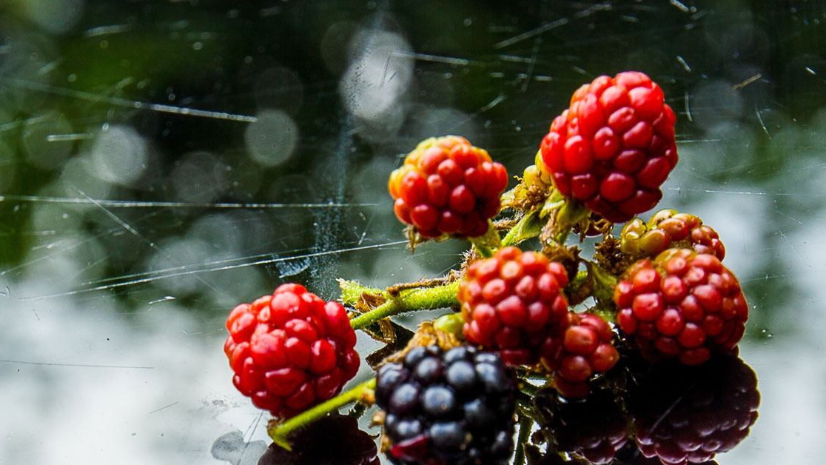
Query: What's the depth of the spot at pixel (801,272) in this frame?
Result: Maybe 16.1 centimeters.
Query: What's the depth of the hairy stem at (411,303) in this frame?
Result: Maybe 14.1 centimeters.
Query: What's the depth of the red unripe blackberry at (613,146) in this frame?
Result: Maybe 12.6 centimeters.
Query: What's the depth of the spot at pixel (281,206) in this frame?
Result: Maybe 19.4 centimeters.
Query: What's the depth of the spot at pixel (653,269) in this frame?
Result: Maybe 12.8 centimeters.
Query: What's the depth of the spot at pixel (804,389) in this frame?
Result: Maybe 13.9 centimeters.
